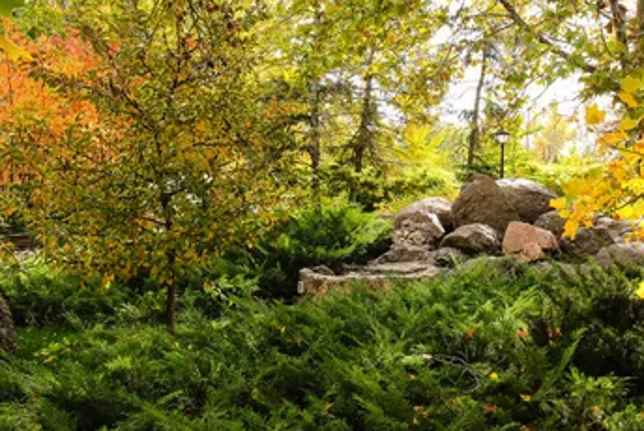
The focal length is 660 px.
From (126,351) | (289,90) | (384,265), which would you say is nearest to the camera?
(126,351)

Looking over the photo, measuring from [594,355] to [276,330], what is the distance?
70.7 inches

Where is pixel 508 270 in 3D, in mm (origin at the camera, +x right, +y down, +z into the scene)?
(1557, 461, 5374)

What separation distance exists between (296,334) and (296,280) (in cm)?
360

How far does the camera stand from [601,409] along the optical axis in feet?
8.75

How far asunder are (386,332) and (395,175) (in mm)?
9888

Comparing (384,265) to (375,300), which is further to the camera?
(384,265)

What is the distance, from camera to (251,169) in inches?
194

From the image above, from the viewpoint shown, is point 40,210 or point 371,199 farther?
point 371,199

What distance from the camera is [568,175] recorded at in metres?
12.2

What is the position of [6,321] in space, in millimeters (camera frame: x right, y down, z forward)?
(-2541, 872, 5687)

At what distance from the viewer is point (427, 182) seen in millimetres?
13001

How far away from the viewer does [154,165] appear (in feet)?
15.2

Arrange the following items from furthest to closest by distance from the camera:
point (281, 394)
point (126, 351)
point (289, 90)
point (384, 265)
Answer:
point (289, 90), point (384, 265), point (126, 351), point (281, 394)

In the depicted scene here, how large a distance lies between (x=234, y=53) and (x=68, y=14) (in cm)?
238

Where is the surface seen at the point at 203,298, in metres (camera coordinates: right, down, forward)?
(-1.14, 0.82, 6.61)

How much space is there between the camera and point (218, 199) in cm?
470

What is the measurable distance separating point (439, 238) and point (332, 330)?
176 inches

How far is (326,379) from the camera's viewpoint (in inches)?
125

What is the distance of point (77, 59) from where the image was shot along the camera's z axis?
436 inches

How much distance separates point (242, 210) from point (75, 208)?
1062 millimetres

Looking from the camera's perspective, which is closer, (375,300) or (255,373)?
(255,373)

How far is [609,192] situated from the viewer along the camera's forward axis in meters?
1.99
